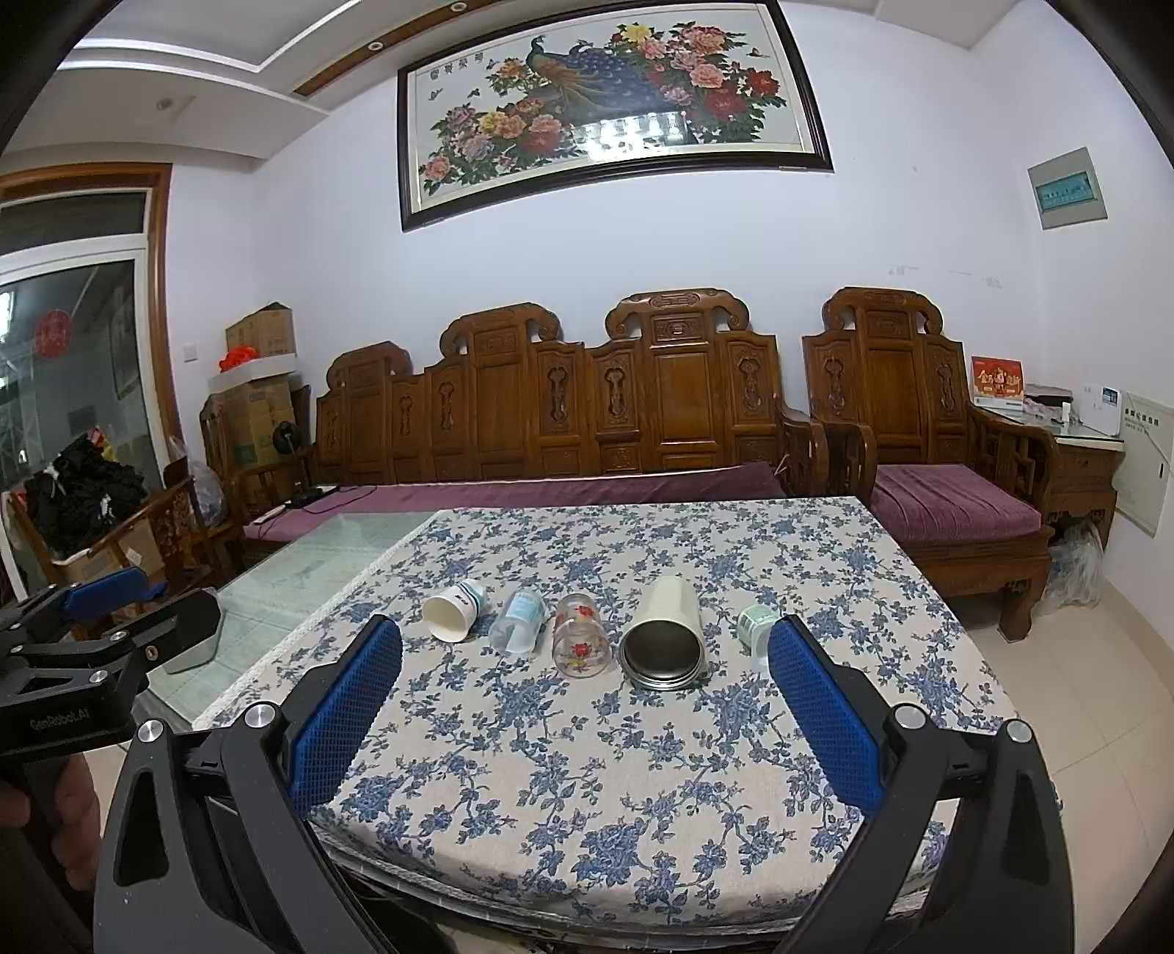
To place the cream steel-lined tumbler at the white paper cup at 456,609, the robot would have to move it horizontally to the left in the image.
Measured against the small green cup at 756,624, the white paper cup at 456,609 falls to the left in the image.
